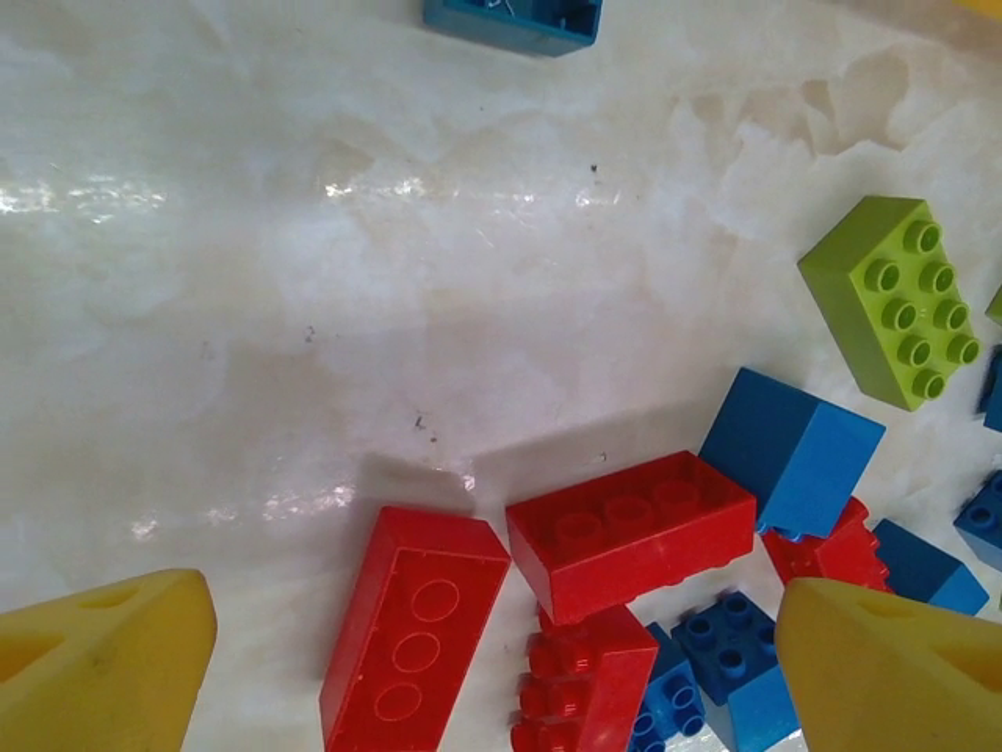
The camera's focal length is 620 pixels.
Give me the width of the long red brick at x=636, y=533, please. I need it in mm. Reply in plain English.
The long red brick at x=636, y=533 is approximately 37 millimeters in width.
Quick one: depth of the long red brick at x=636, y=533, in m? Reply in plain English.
The z-distance from the camera to the long red brick at x=636, y=533 is 0.168 meters.
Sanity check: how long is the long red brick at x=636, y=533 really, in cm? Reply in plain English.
The estimated length of the long red brick at x=636, y=533 is 6.7 centimeters.
